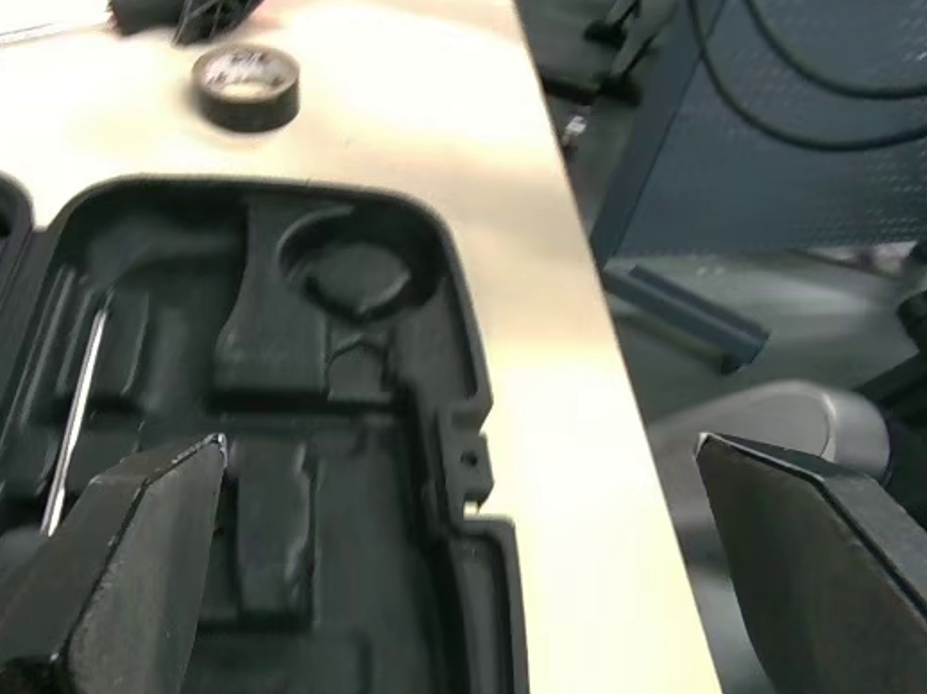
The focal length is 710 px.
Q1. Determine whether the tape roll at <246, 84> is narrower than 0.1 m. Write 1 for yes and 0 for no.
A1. 1

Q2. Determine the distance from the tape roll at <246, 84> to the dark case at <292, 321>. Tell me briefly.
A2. Estimated: 0.14 m.

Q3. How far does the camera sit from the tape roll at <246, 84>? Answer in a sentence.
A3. It's 0.31 m away.

